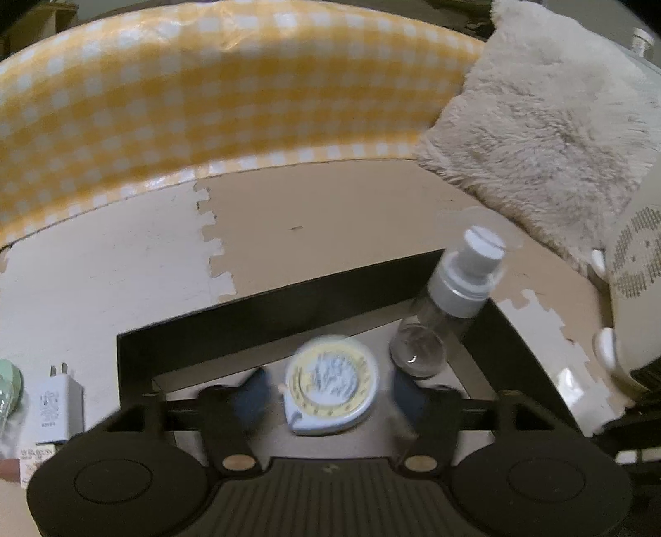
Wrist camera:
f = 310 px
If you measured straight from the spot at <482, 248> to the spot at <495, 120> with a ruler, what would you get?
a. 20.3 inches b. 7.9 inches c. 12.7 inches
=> c
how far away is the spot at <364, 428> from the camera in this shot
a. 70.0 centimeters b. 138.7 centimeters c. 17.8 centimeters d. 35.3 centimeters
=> c
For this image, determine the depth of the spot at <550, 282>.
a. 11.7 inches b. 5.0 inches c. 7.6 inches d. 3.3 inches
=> a
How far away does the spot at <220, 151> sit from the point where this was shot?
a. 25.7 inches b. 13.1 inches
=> b
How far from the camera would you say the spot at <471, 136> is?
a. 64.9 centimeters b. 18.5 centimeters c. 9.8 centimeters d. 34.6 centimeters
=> d
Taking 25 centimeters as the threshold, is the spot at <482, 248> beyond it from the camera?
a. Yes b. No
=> b
